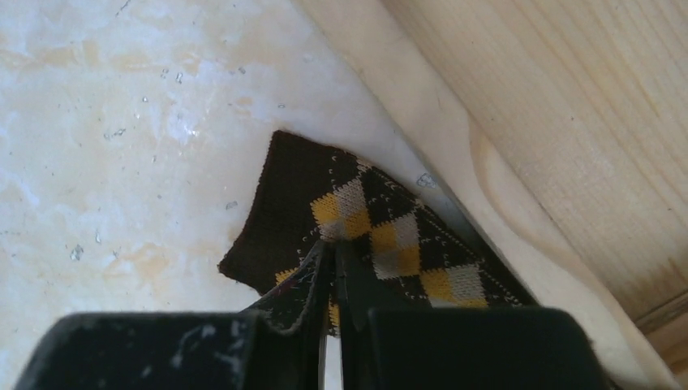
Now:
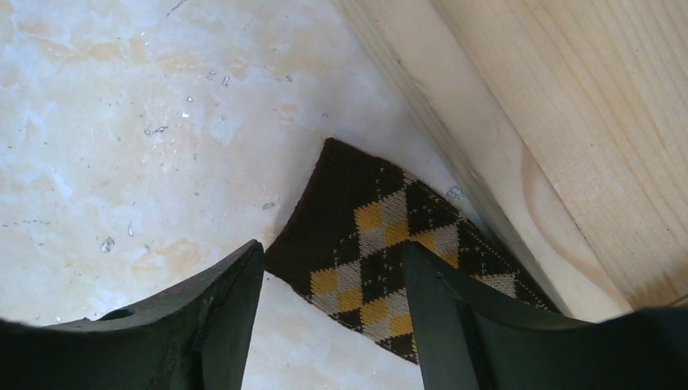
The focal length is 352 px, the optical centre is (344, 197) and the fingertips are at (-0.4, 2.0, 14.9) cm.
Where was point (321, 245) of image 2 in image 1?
[281, 245]
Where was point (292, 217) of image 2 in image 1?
[249, 218]
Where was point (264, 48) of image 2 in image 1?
[215, 40]
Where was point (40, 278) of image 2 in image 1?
[15, 289]
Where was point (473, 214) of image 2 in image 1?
[447, 202]
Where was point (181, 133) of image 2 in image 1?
[139, 135]
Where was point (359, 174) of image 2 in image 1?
[310, 165]
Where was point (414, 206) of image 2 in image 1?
[372, 195]
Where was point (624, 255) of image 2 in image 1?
[620, 241]
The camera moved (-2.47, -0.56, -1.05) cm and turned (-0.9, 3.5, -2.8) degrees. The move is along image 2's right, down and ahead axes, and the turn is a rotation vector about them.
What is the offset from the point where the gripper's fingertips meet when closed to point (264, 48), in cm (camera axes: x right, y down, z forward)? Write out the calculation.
Same point in image 1: (215, 40)
Lens distortion: small
Without the rotation = (215, 40) rotated by (0.9, -3.5, 2.8) degrees = (197, 23)
Parallax in x = 197 − 264 = -67 px
Pixels from centre = 197 − 344 = -147 px
Depth = (focal length × move right − pixels from centre × move ahead) ÷ parallax = (352 × (-2.47) − (-147) × (-1.05)) ÷ (-67) = (-869.44 − 154.35) ÷ (-67) = -1023.79 ÷ (-67) = 15.3 cm
Right of the camera = (x − centre x) × depth ÷ focal length = (264 − 344) × 15.3 ÷ 352 = -3.5 cm
Down from the camera = (y − centre y) × depth ÷ focal length = (48 − 197) × 15.3 ÷ 352 = -6.5 cm
Offset = (right, down, depth) − fingertips = (-3.5, -6.5, 15.3) − (-0.4, 2.0, 14.9) = (-3.1, -8.5, 0.4) cm
Between the fingers? no
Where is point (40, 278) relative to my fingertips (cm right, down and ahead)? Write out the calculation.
Same point in image 1: (15, 289)
Lens distortion: small
Without the rotation = (15, 289) rotated by (0.9, -3.5, 2.8) degrees = (-31, 271)
Parallax in x = -31 − 40 = -71 px
Pixels from centre = -31 − 344 = -375 px
Depth = (focal length × move right − pixels from centre × move ahead) ÷ parallax = (352 × (-2.47) − (-375) × (-1.05)) ÷ (-71) = (-869.44 − 393.75) ÷ (-71) = -1263.19 ÷ (-71) = 17.8 cm
Right of the camera ≈ -15.6 cm
Down from the camera ≈ 4.1 cm
Offset = (right, down, depth) − fingertips = (-15.6, 4.1, 17.8) − (-0.4, 2.0, 14.9) = (-15.2, 2.1, 2.9) cm
Between the fingers? no
